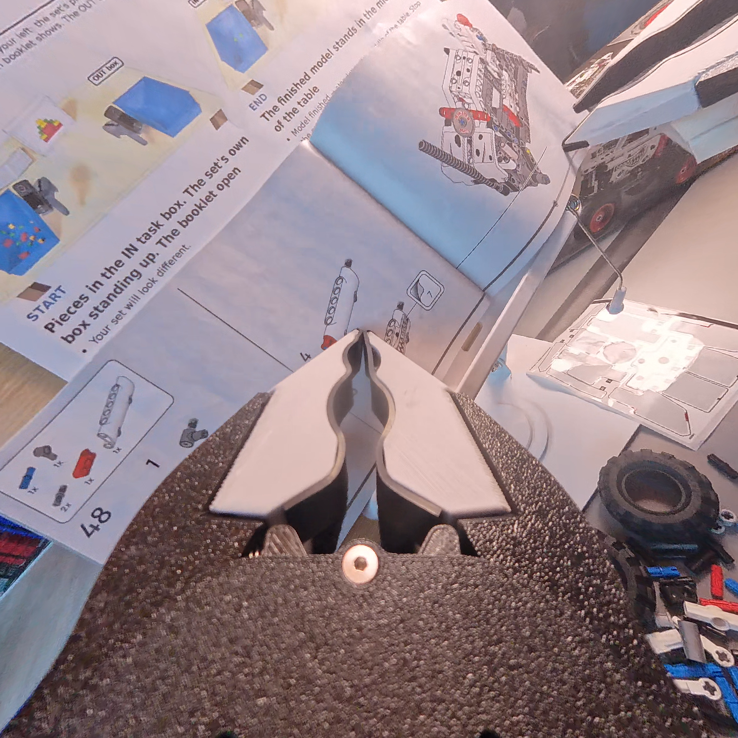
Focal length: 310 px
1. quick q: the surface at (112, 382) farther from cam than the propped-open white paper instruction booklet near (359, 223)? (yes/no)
No.
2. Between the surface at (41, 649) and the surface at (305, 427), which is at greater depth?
The surface at (41, 649).
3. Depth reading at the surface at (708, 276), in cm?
Looks like 26.9cm.
